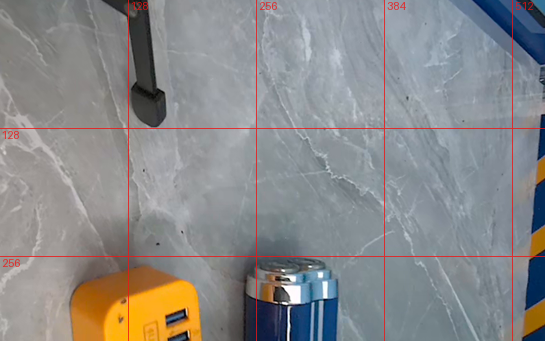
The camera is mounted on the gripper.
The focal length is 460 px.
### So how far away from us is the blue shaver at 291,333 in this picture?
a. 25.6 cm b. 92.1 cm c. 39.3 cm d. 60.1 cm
a

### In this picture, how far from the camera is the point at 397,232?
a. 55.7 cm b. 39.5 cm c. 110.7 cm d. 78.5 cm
b

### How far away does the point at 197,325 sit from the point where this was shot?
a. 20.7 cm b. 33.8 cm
a

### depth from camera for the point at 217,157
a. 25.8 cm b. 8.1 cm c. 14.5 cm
a

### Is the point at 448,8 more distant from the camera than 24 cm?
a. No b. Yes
b

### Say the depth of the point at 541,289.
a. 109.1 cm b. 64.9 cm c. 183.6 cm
b

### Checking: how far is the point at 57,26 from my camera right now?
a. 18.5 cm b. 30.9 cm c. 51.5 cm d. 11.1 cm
a

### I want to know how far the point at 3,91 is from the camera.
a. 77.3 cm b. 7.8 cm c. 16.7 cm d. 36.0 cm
c

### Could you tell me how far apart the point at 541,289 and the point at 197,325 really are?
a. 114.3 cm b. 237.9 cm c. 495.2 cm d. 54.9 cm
d

